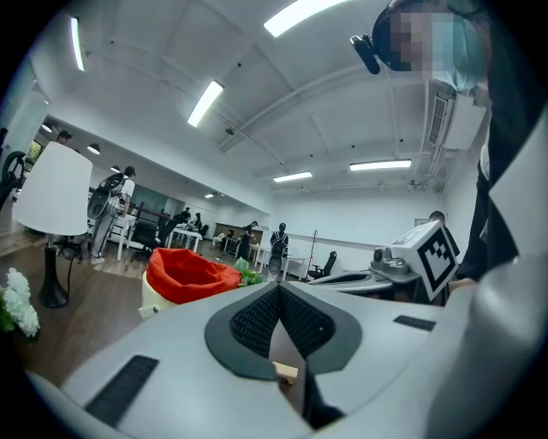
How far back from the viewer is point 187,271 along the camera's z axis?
0.892 feet

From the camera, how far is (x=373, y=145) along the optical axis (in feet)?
7.359

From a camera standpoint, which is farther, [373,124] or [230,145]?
[230,145]

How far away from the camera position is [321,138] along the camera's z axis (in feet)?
8.618

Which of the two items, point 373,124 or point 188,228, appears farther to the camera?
point 188,228

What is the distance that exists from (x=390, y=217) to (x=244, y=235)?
4.536m

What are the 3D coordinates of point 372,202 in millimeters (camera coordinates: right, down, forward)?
(2765, -424, 3199)

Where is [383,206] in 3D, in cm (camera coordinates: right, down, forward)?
(299.2, -31.6, 298.7)

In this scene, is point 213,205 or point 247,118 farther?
point 213,205

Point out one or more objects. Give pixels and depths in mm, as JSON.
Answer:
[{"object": "container", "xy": [188, 277], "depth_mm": 272}]

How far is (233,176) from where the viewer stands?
13.384 feet

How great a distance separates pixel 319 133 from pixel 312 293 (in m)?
3.240

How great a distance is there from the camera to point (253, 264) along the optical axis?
4.373 metres

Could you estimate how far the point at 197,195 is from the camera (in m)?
4.749

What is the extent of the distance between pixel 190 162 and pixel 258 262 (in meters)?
3.947

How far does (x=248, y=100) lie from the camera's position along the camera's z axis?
2.118m

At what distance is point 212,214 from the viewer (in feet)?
17.194

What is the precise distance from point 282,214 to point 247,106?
12.115 feet
